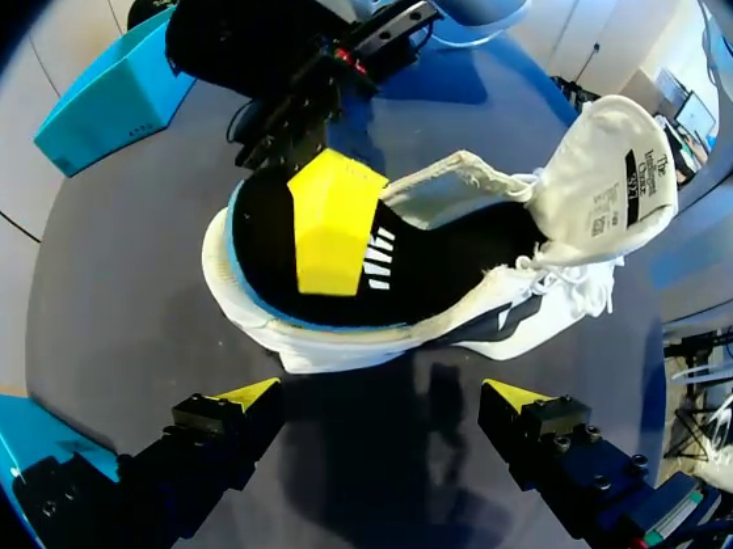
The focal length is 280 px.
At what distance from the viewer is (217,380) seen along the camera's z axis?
0.596 feet

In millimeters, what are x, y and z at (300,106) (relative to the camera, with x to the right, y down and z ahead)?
(-28, -69, 96)

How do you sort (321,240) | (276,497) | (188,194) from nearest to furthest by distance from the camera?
1. (321,240)
2. (276,497)
3. (188,194)

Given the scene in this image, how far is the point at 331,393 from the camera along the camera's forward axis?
18.2cm

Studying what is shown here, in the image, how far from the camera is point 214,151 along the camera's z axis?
0.836 feet

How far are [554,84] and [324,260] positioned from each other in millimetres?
566

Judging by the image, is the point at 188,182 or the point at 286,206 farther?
the point at 188,182

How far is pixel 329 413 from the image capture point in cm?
17.8

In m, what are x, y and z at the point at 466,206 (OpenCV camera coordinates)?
(0.047, -0.033, 0.124)

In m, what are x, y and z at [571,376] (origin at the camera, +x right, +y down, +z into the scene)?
(0.178, 0.090, 0.183)

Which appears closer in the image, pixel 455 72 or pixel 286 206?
pixel 286 206

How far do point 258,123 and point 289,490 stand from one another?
9.53 inches

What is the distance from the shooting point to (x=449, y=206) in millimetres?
126

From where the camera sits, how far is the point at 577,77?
4.359 ft

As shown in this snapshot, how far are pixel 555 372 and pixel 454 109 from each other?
1.001 ft

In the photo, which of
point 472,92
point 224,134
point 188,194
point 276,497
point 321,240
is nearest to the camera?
point 321,240

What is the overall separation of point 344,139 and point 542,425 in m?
0.100

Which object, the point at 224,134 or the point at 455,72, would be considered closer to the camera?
the point at 224,134

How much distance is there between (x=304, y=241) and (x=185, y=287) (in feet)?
0.632

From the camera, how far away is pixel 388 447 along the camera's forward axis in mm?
170

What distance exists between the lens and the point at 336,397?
182mm

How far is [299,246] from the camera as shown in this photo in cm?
7.7
